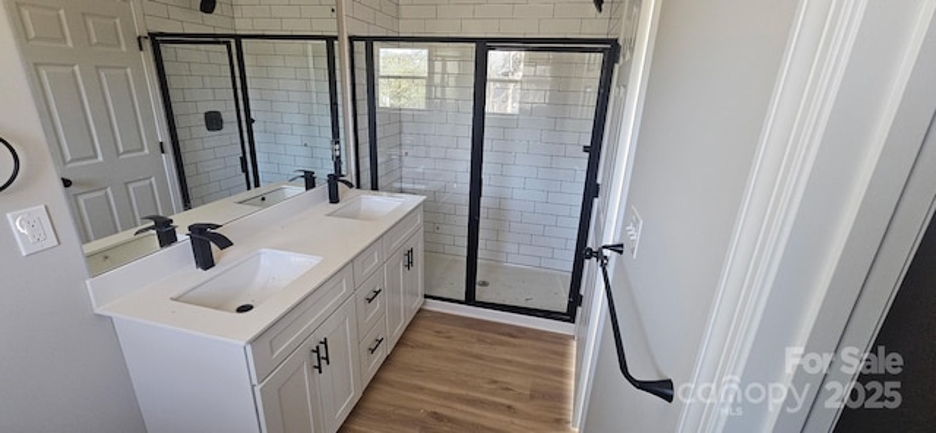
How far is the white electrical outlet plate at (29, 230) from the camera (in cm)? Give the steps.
Edges: (25, 208), (41, 251)
Physical size ≈ 12.3 cm
Size in pixels = √((41 − 25)² + (251 − 208)²) = 46 px
Focal length ≈ 380 px
Distance = focal length × physical size ÷ size in pixels = 380 × 12.3 ÷ 46 = 101.6 cm
